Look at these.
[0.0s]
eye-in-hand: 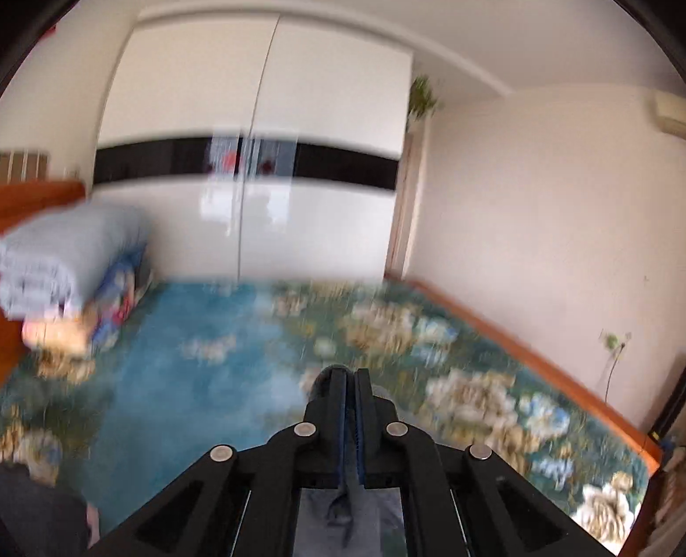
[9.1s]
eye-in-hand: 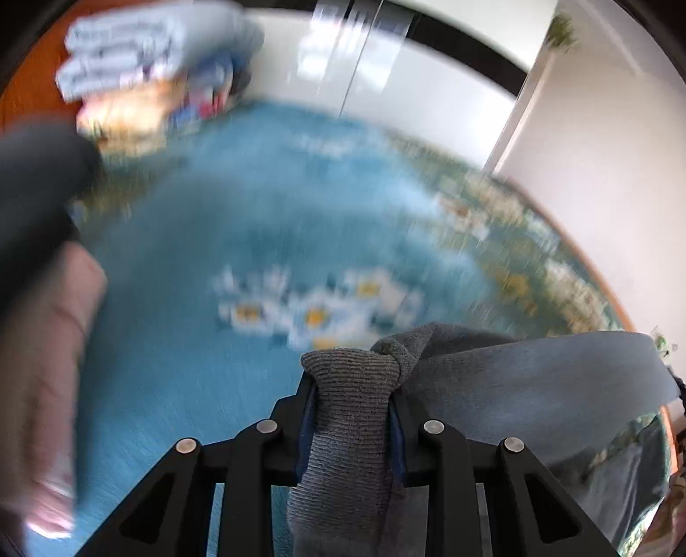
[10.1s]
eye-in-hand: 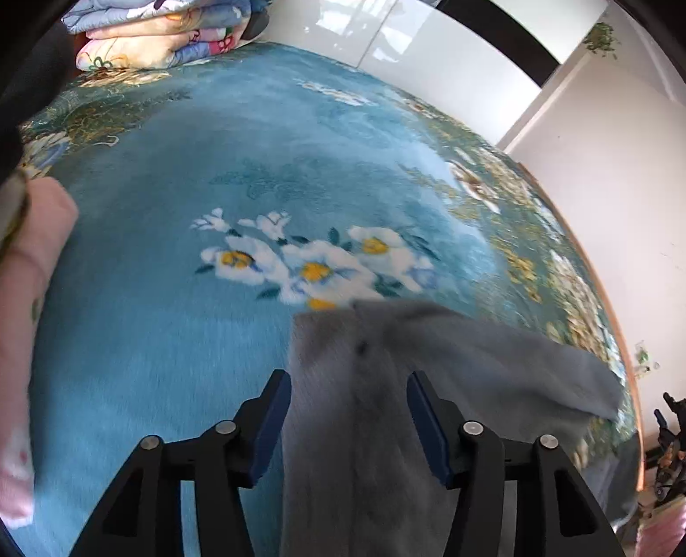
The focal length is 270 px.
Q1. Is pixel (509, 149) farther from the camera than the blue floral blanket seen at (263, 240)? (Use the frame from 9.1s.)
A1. yes

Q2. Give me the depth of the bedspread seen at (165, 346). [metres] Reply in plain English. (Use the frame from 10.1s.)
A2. I'd say 0.14 metres.

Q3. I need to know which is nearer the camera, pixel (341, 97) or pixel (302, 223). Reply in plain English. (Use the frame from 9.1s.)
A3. Pixel (302, 223) is nearer.

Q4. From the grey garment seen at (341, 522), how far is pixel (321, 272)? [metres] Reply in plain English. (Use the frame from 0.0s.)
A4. approx 1.54 metres

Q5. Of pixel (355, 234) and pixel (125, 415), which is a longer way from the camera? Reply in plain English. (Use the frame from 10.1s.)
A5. Probably pixel (355, 234).

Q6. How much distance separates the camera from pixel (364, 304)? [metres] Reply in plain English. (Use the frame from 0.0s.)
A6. Approximately 1.23 metres.

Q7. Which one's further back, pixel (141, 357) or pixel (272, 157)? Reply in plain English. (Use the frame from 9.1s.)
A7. The more distant is pixel (272, 157).

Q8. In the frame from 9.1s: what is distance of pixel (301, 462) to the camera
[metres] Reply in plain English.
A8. I'd say 0.07 metres.

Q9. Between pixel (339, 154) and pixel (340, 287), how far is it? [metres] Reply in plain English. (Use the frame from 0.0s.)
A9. Just about 0.84 metres.

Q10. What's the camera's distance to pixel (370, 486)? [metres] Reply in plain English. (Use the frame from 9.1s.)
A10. That's 0.08 metres.

